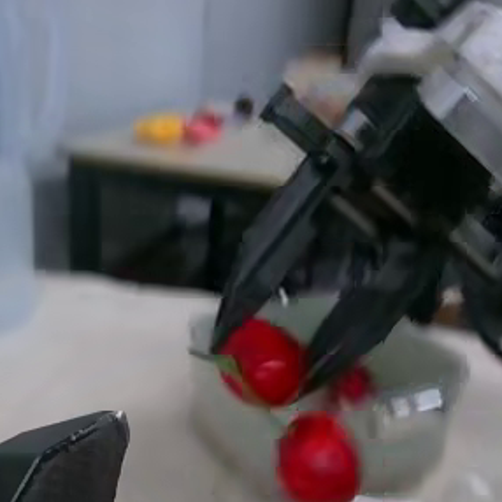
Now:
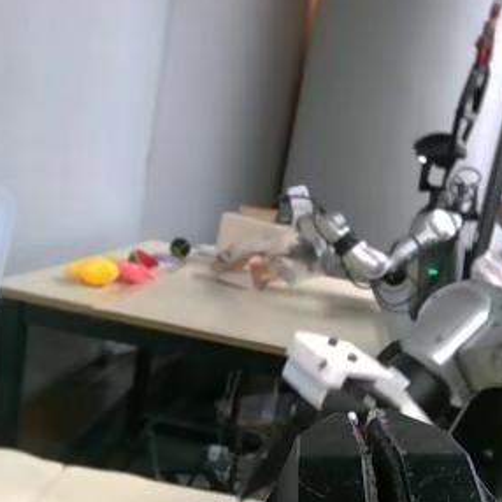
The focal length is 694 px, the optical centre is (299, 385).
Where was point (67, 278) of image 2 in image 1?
[133, 138]
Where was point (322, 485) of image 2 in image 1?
on the gripper
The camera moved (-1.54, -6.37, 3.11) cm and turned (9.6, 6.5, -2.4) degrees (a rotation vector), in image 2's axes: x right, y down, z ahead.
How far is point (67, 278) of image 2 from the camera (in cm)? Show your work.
In image 1: (133, 138)
Lens distortion: small
Corrected for the turn = (133, 138) rotated by (-9.6, -6.5, 2.4) degrees = (65, 249)
Disparity in y = 249 − 278 = -29 px
Pixels from centre = 249 − 385 = -136 px
Depth = (focal length × move down − pixels from centre × move ahead) ÷ disparity = (694 × (-6.37) − (-136) × 3.11) ÷ (-29) = (-4420.78 − (-422.96)) ÷ (-29) = -3997.82 ÷ (-29) = 137.9 cm
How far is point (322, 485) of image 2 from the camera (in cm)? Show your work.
In image 1: it moves with the camera, so can't triangulate
Estimated depth ≈ 7.1 cm
